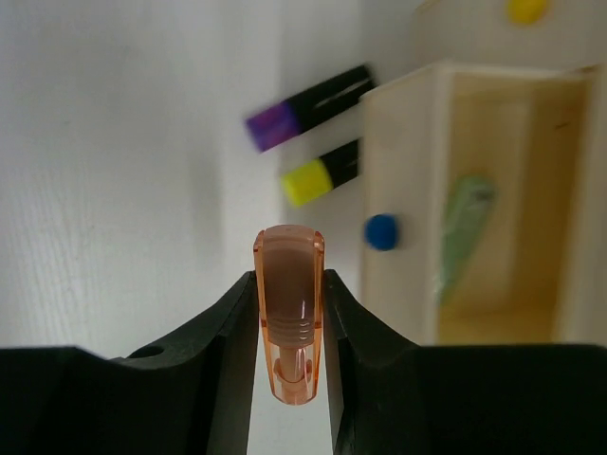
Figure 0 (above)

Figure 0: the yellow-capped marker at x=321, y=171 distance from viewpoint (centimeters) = 28.2
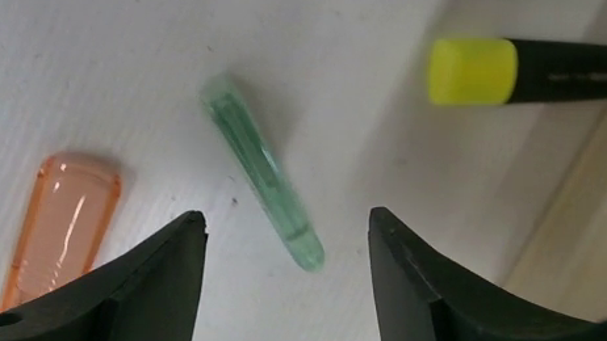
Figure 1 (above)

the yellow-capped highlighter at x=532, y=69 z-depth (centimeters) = 21.2
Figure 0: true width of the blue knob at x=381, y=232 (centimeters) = 1.7
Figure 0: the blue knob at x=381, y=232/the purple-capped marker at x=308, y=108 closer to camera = blue knob
